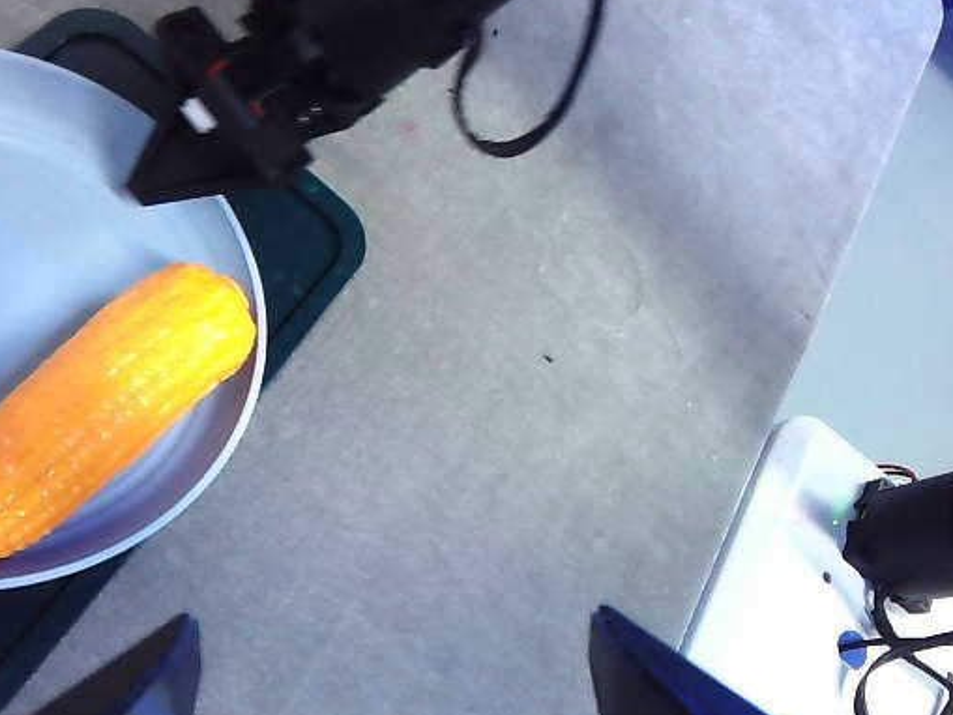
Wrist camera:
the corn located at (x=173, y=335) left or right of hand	left
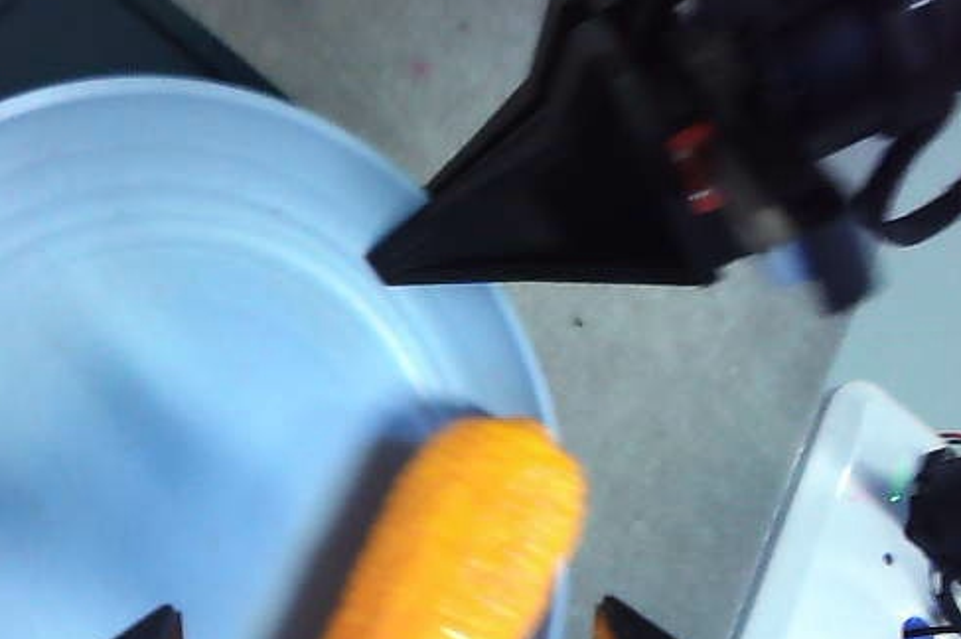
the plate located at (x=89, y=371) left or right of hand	left
